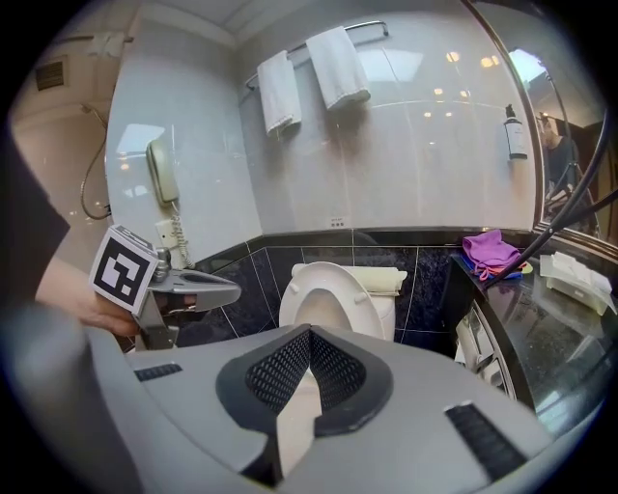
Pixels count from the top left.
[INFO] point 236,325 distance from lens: 59.2 cm
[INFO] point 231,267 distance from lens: 58.4 cm
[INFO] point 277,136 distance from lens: 50.0 cm
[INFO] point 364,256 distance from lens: 53.3 cm
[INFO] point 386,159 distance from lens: 37.9 cm
